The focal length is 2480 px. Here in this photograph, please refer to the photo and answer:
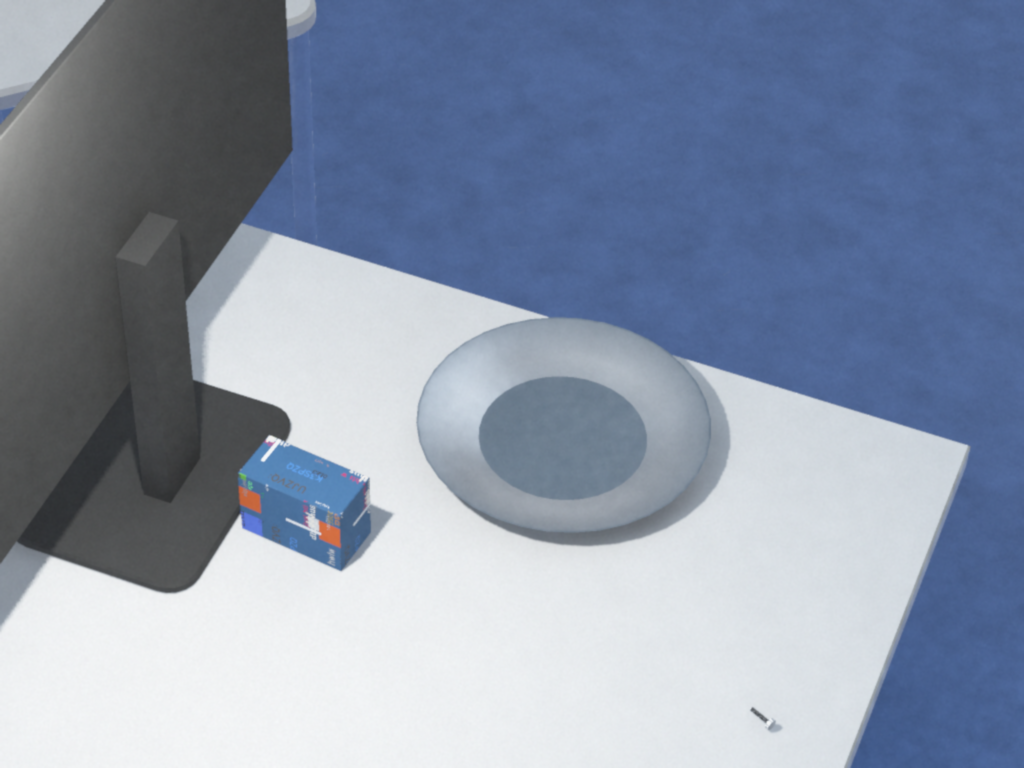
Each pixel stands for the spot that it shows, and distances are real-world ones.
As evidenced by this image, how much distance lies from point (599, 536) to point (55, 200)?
56.4 cm

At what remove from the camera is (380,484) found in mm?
2093

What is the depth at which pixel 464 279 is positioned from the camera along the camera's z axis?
330.9 cm

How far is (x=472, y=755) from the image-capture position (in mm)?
1902

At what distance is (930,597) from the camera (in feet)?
9.678

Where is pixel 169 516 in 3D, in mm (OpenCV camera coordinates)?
(-283, 109, 2048)

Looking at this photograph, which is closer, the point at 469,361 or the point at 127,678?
the point at 127,678

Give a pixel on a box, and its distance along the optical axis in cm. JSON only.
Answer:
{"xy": [305, 502], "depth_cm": 198.5}

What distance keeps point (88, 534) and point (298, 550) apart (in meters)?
0.172

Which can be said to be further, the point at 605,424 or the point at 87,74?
the point at 605,424

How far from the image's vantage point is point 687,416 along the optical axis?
2.133 m

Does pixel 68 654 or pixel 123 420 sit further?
pixel 123 420

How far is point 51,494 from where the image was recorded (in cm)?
206.1

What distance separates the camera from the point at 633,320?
128.50 inches

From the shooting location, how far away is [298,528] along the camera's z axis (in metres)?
2.014

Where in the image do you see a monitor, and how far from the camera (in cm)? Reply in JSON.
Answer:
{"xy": [119, 276], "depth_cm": 188.4}

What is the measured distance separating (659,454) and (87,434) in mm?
495

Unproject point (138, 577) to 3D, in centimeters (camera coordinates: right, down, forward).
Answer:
(-30.2, 15.6, 200.3)

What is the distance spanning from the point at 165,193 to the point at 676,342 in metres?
1.398
